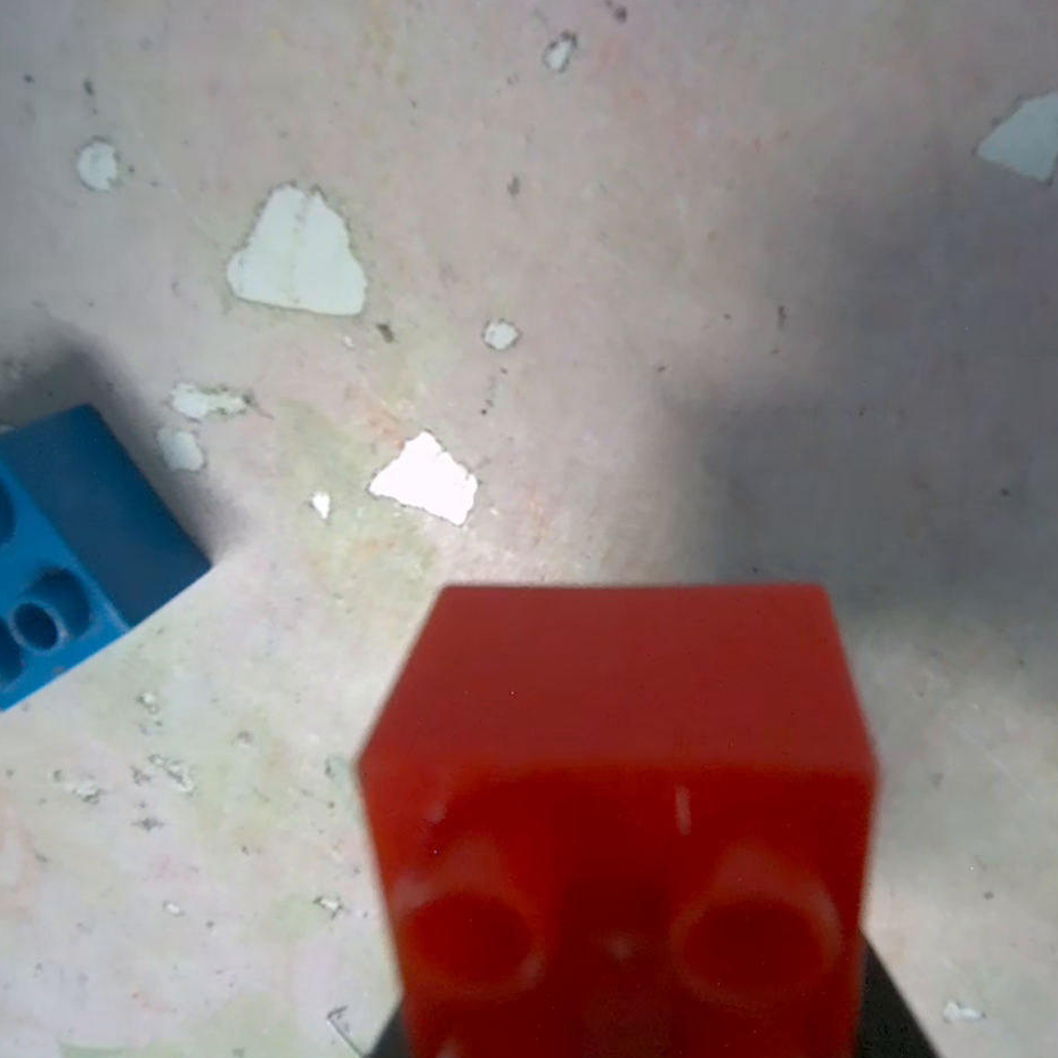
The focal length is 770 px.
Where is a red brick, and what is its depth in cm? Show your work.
Position in the image: (618, 747)
Opposite edges: (372, 847), (870, 847)
Size in the image = 870 - 372 = 498 px
Real size ≈ 3.7 cm
Distance from the camera = focal length * real size / size in the image = 770 * 3.7 / 498 = 5.7 cm
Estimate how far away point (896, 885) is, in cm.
13.1
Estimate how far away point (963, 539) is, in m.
0.112
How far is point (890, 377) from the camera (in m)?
0.107
